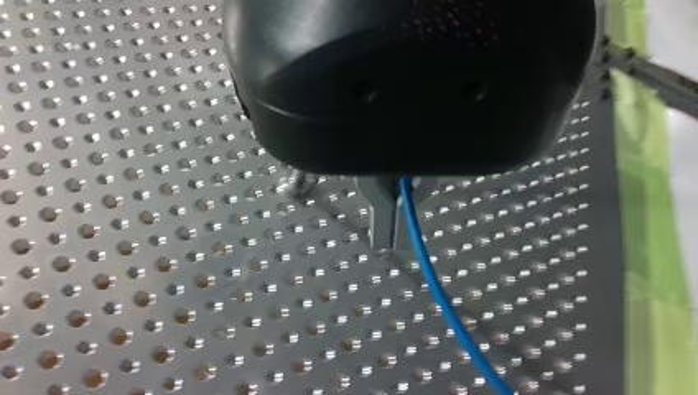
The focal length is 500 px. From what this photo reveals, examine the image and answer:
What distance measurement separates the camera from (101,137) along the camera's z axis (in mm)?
277

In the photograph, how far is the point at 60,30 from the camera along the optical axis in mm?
307

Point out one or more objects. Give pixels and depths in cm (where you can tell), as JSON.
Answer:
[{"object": "perforated table", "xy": [124, 247], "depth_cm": 25.1}, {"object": "blue cable", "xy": [437, 288]}]

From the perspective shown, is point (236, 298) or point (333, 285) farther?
point (333, 285)

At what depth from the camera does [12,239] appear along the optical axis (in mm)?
234

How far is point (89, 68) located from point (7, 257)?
0.417ft

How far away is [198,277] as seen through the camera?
0.25 metres

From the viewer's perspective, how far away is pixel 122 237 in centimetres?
25.0

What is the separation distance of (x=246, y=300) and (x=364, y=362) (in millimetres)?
68

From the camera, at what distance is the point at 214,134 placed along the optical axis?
0.30 m

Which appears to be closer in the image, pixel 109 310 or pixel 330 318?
pixel 109 310

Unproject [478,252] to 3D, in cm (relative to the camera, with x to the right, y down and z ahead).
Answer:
(7.7, 2.5, 31.4)

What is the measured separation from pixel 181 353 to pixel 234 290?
39 mm

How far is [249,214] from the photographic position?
0.917 feet

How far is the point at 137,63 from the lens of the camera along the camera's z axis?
31.2cm

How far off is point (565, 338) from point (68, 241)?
10.90 inches

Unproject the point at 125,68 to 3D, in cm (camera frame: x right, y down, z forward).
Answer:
(-14.0, -8.9, 30.7)

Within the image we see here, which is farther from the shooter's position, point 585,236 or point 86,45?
point 585,236
